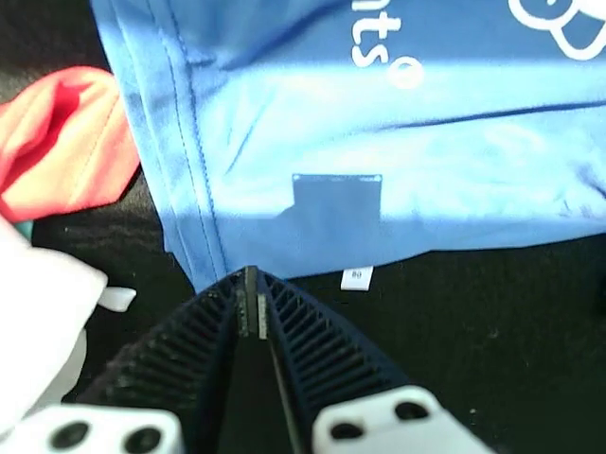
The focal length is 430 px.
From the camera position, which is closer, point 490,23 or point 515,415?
point 490,23

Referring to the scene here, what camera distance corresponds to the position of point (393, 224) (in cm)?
19.1

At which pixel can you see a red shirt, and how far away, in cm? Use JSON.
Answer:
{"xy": [66, 142], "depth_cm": 17.0}

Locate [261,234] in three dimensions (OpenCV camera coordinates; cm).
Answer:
(-1.4, 0.6, 19.1)

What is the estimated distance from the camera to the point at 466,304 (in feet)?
0.685

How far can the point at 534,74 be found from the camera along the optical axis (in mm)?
164

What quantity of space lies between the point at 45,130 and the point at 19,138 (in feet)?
0.035

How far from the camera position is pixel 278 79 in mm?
164

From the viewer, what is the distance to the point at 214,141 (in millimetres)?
173

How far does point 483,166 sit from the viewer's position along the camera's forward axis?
181 mm

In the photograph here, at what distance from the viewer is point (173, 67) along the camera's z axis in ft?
0.524

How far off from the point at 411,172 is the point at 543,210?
2.32 inches

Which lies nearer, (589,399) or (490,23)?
(490,23)

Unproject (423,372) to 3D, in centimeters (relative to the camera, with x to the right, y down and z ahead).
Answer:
(6.9, 8.0, 22.8)

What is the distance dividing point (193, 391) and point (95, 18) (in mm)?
137

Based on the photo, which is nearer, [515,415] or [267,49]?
[267,49]

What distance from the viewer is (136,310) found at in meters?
0.204

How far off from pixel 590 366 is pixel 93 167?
10.32 inches
